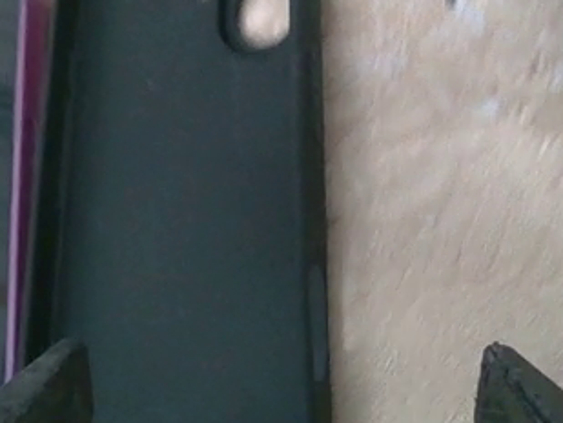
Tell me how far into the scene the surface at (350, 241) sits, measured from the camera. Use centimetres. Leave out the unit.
13.3
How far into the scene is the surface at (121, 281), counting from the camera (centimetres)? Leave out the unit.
15.6
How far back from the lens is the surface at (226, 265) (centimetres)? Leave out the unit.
14.2
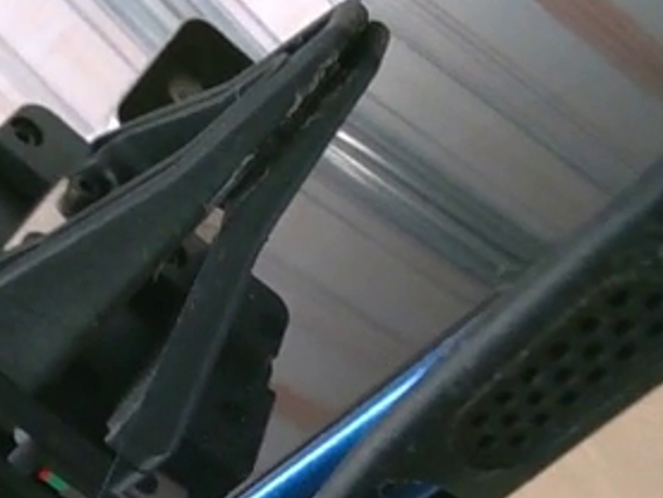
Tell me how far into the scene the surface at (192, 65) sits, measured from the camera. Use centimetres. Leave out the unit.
23.9
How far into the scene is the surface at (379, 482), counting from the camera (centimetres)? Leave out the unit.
6.5
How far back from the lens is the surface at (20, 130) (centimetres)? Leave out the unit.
19.6
